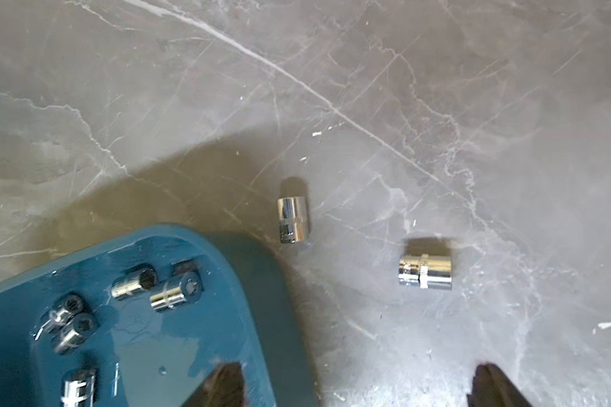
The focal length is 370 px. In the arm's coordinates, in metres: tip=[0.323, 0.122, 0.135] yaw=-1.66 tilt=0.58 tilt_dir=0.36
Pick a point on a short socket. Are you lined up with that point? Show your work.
Short socket: at (425, 272)
Going straight down, the gripper lands at: (404, 279)
Error right in the picture: about 0.011 m
Error up in the picture: about 0.005 m
Picture right, in the arm's axes = (cos(yaw), sin(yaw)) = (cos(-1.66), sin(-1.66)) = (-0.089, -0.996)
Picture up, in the arm's axes = (-sin(yaw), cos(yaw)) = (0.996, -0.089)
Move = error right * picture right + error up * picture up = 0.011 * (-0.089, -0.996) + 0.005 * (0.996, -0.089) = (0.004, -0.011) m
New position = tip + move = (0.323, 0.122) + (0.004, -0.011) = (0.327, 0.111) m
Length of the move = sqrt(0.004^2 + (-0.011)^2) = 0.012 m
Lined up (within 0.02 m)? 0.012 < 0.02, so yes
